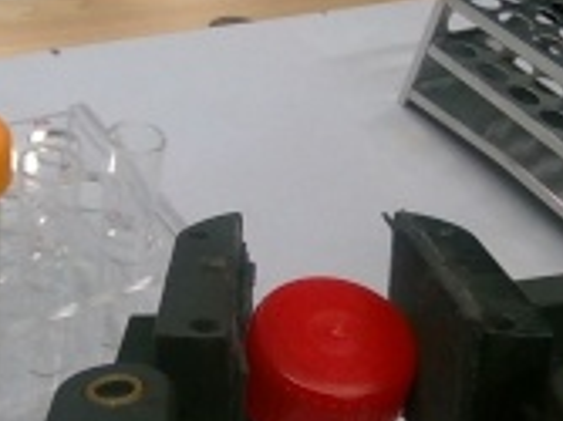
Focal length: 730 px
Point [557, 38] is at a depth of 39.0 cm.
In this photo, of point [325, 362] and point [396, 129], the more distant one is point [396, 129].
From where the picture was taken, point [8, 166] is about 15.2 cm away.
Of the two, point [119, 261] and point [176, 375], the farther is point [119, 261].
